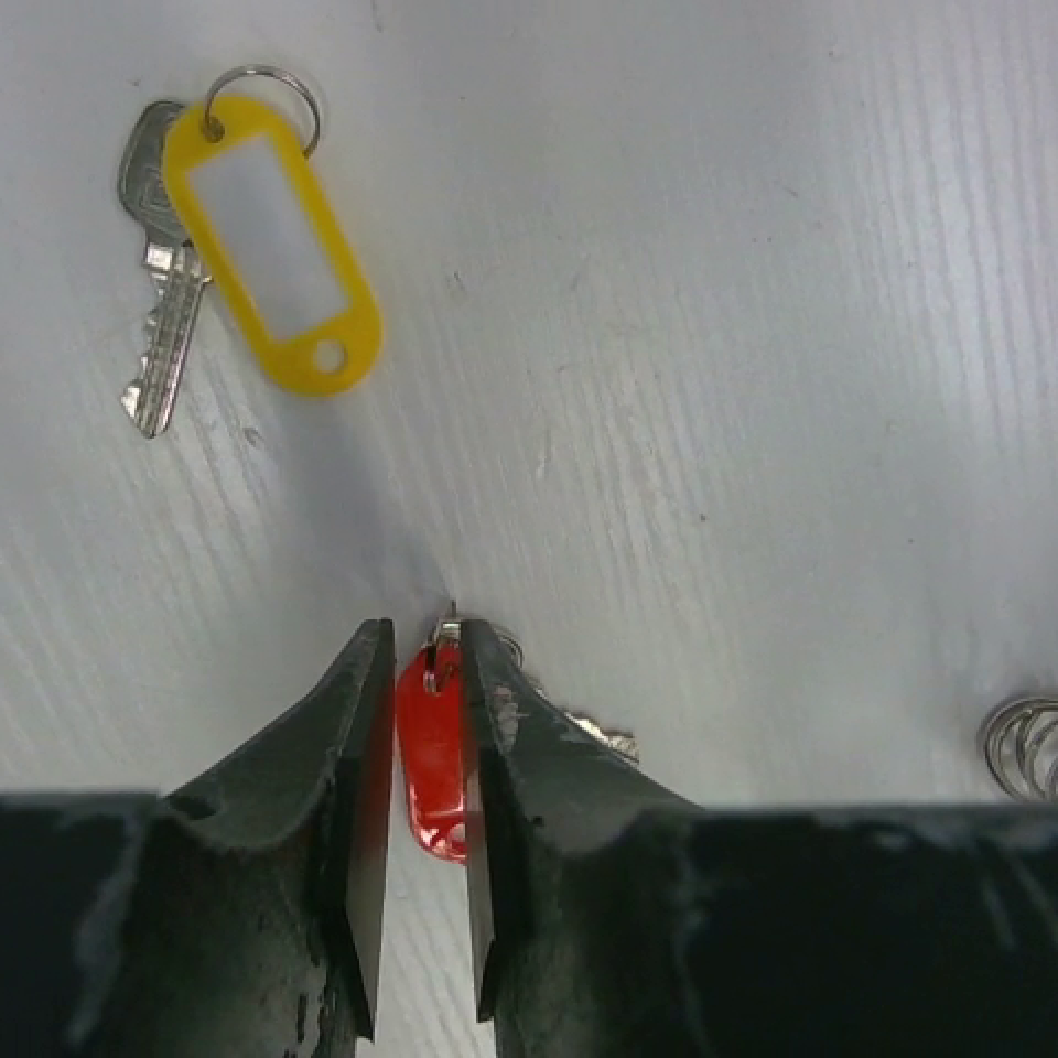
**Question:** Grasp planning: width of the yellow tag located at (243, 192), in inches? Leave out the unit.
**Answer:** 0.9

**Question:** How far from the camera would you say the red tag located at (426, 715) is, in inches? Leave out the unit.
**Answer:** 6.3

**Question:** What's the distance between the red tag located at (426, 715) and the yellow tag located at (243, 192), in inches? Leave out the unit.
**Answer:** 3.8

**Question:** Give the depth of the yellow tag located at (243, 192) relative to the camera. Answer in inches. Leave out the unit.
**Answer:** 5.3

